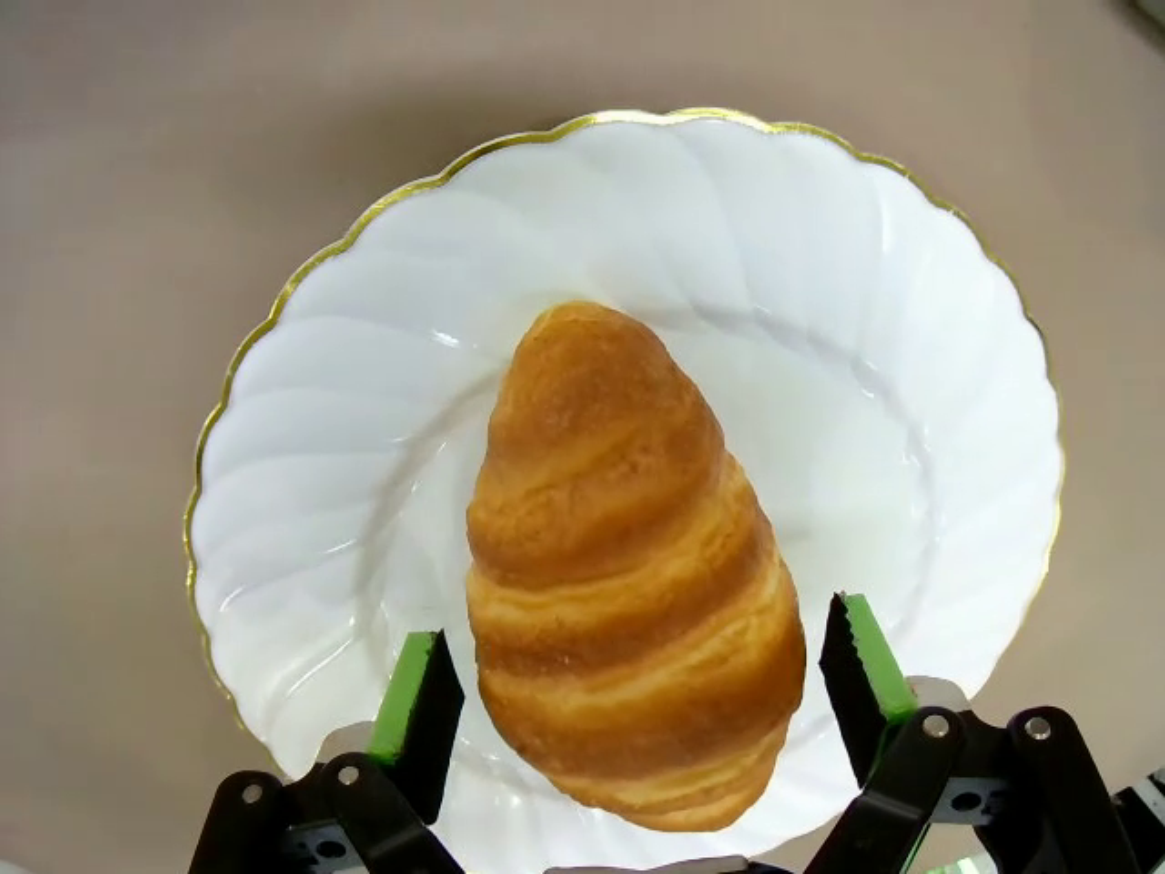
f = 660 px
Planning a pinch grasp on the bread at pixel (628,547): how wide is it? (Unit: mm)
about 62 millimeters

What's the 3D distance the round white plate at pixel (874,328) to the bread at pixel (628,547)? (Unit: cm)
about 7.0 centimeters

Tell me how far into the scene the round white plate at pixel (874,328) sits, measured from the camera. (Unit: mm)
about 127 millimeters

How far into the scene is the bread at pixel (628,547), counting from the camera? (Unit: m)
about 0.109 meters

